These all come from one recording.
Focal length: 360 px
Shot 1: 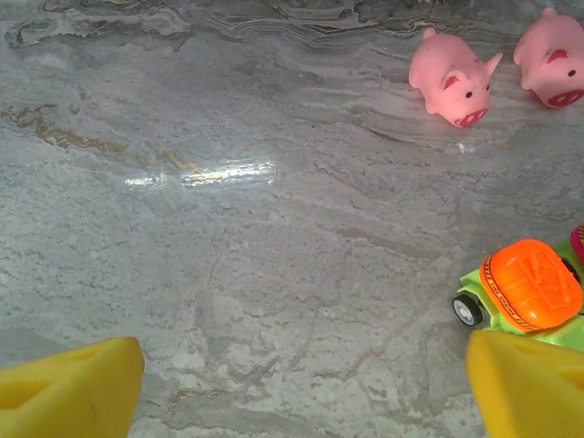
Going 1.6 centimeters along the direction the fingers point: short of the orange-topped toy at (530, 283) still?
Yes
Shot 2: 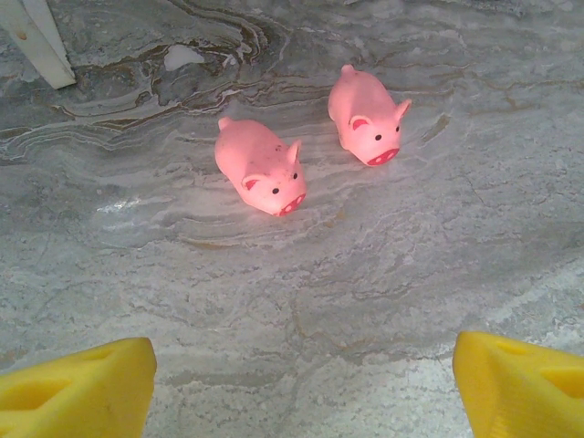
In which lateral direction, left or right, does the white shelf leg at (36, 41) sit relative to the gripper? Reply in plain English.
Relative to the gripper, the white shelf leg at (36, 41) is on the left.
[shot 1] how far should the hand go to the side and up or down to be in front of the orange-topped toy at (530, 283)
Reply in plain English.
In the wrist camera view, aligning the jaws with the orange-topped toy at (530, 283) takes a move of 7.6 centimeters right and 0.2 centimeters up.
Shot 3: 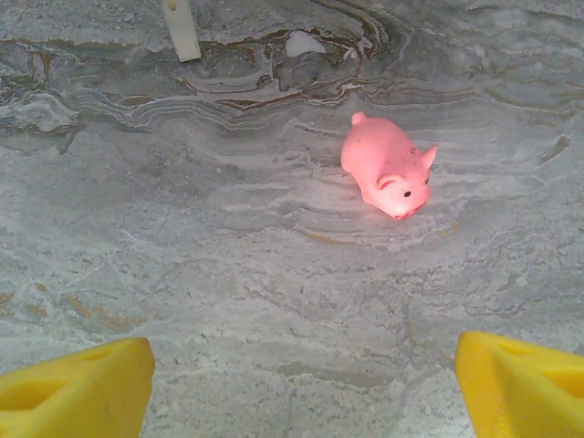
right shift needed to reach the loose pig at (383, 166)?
Yes
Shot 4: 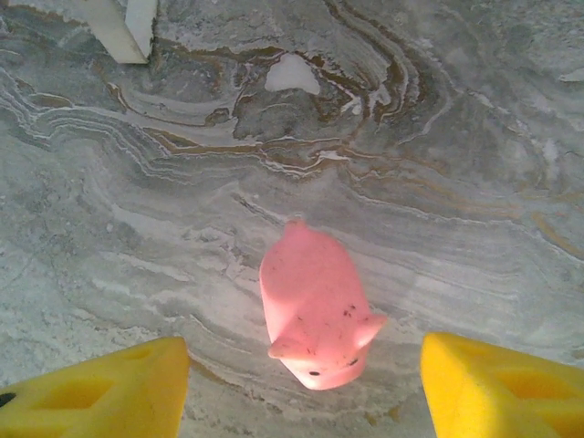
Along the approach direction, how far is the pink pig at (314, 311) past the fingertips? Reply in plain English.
The fingertips would draw even with the pink pig at (314, 311) after a forward move of 0.9 centimeters.
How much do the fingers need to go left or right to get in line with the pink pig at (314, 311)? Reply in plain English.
The side offset from the fingertips to the pink pig at (314, 311) works out to 0.4 centimeters right.
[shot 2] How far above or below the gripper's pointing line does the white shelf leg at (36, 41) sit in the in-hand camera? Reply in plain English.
To line the gripper up with the white shelf leg at (36, 41) in its own frame, it must move 7.5 centimeters up.
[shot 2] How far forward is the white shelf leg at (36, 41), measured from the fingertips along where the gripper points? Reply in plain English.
Along the tool axis, the white shelf leg at (36, 41) sits beyond the tool tip by 10.9 centimeters.
